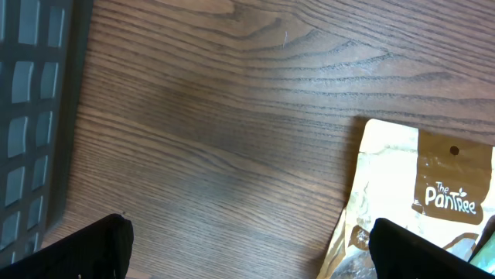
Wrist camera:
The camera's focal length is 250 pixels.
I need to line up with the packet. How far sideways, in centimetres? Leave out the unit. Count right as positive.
13.4
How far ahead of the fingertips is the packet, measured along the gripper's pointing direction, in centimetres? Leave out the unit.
8.5
